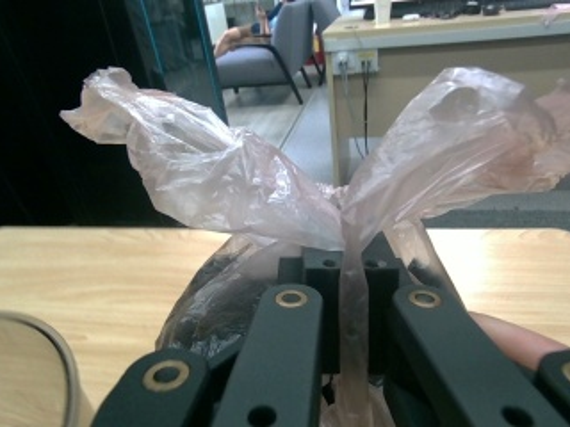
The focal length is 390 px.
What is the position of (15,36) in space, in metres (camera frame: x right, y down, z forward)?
(-0.826, -0.545, 1.222)

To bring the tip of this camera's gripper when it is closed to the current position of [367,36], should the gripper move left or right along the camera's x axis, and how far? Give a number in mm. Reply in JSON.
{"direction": "right", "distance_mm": 277}

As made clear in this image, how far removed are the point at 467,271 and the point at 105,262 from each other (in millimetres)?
418

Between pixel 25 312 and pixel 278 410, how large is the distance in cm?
47.7

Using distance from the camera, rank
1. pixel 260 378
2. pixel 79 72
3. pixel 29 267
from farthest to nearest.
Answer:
pixel 79 72 > pixel 29 267 > pixel 260 378

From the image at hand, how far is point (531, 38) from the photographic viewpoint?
1.251 m

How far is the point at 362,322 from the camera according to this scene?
0.079m

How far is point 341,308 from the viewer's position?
0.080m

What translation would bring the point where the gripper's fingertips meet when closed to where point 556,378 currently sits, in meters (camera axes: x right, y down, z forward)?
(0.023, 0.016, -0.061)

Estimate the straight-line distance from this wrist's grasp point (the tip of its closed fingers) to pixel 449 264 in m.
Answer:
0.331

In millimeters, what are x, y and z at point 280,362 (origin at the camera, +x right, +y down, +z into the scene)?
(-1, 21, 55)

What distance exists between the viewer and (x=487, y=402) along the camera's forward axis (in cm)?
4.6

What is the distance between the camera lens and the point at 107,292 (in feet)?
1.426

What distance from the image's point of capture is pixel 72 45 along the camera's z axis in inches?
48.36

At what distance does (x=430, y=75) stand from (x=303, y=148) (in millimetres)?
1068

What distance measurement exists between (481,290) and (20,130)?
1.527 m

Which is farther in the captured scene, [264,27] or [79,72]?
[264,27]

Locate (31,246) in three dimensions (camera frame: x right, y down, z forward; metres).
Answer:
(-0.347, 0.045, 0.545)

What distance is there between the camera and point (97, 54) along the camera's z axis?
4.049 ft

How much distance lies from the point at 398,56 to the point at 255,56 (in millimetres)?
1920

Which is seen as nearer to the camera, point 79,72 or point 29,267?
point 29,267

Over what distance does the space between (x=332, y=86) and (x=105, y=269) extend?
3.929ft

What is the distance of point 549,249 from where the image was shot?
39.4 cm

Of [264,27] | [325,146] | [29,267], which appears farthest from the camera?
[264,27]

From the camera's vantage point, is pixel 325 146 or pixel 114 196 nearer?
pixel 114 196

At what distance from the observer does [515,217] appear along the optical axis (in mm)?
1515

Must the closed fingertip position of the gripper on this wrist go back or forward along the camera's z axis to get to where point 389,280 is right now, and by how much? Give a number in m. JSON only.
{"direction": "back", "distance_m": 0.033}
